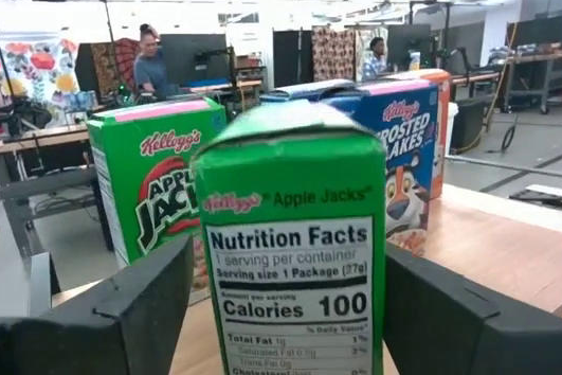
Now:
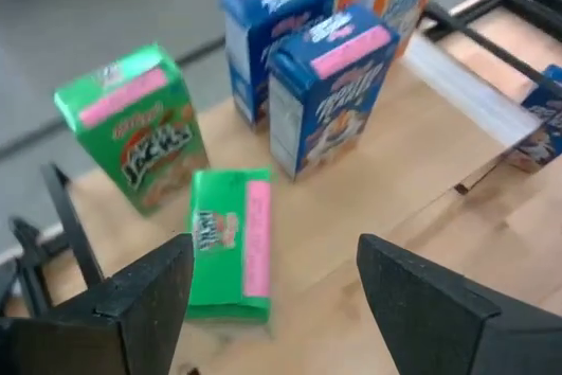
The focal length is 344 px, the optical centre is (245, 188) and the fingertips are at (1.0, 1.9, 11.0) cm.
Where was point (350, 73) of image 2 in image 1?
[400, 105]
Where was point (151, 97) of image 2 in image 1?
[191, 119]
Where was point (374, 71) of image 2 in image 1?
[422, 120]
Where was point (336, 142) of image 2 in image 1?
[399, 224]
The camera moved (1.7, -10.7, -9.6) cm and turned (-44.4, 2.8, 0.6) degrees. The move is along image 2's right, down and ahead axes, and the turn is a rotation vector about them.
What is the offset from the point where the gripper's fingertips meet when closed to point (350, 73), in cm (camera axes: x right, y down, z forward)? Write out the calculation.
In image 1: (400, 105)
Lens distortion: small
With the camera's turn undone = (400, 105) rotated by (44.4, -2.8, -0.6) degrees = (492, -352)
Disparity in y = -352 - 73 = -425 px
Pixels from centre = -352 - 188 = -540 px
Depth = (focal length × move down - pixels from centre × move ahead) / disparity = (344 × (-10.7) - (-540) × (-9.6)) / (-425) = (-3680.8 - 5184) / (-425) = -8864.8 / (-425) = 20.9 cm
Right of the camera = (x - centre x) × depth / focal length = (350 - 245) × 20.9 / 344 = 6.4 cm
Down from the camera = (y - centre y) × depth / focal length = (73 - 188) × 20.9 / 344 = -7.0 cm
From the fingertips = (right, down, depth) - fingertips = (6.4, -7.0, 20.9) - (1.0, 1.9, 11.0) = (5.4, -8.9, 9.9) cm
Would closing now pinch that exact spot? no
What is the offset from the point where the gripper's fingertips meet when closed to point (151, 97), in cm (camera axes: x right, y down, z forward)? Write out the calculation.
In image 1: (191, 119)
Lens distortion: small
With the camera's turn undone = (191, 119) rotated by (44.4, -2.8, -0.6) degrees = (122, -321)
Disparity in y = -321 - 97 = -418 px
Pixels from centre = -321 - 188 = -509 px
Depth = (focal length × move down - pixels from centre × move ahead) / disparity = (344 × (-10.7) - (-509) × (-9.6)) / (-418) = (-3680.8 - 4886.4) / (-418) = -8567.2 / (-418) = 20.5 cm
Right of the camera = (x - centre x) × depth / focal length = (151 - 245) × 20.5 / 344 = -5.6 cm
Down from the camera = (y - centre y) × depth / focal length = (97 - 188) × 20.5 / 344 = -5.4 cm
From the fingertips = (right, down, depth) - fingertips = (-5.6, -5.4, 20.5) - (1.0, 1.9, 11.0) = (-6.6, -7.3, 9.5) cm
Would closing now pinch that exact spot? no
